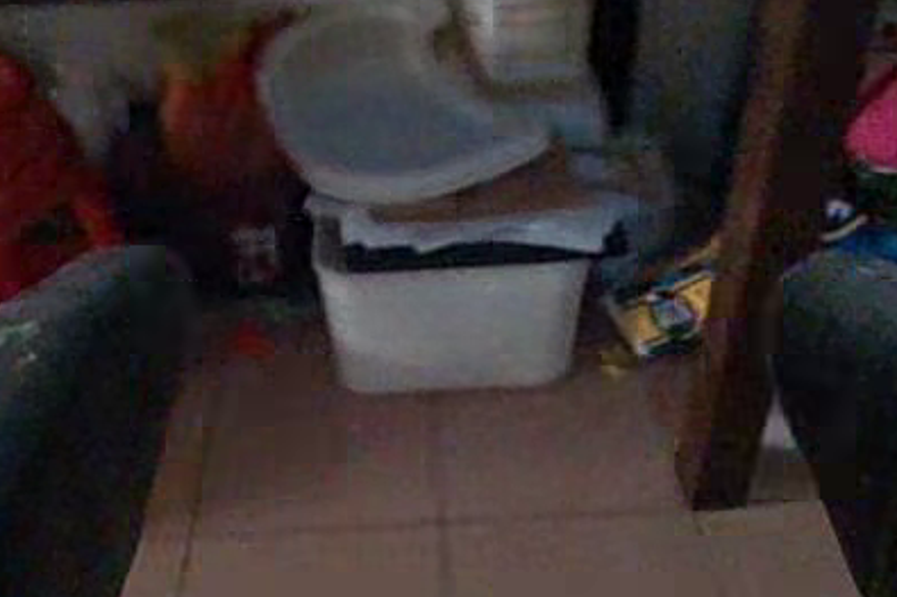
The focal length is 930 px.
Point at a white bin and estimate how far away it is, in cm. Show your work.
Location: (448, 325)
Opposite edges: (324, 308), (572, 337)
Size in the image = √((572 − 324)² + (337 − 308)²) = 250 px
True size ≈ 29.1 cm
Depth = focal length × true size / size in the image = 930 × 29.1 / 250 = 108.3 cm
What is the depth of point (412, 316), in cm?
104.9
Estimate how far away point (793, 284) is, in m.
0.10
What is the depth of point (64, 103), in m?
1.15
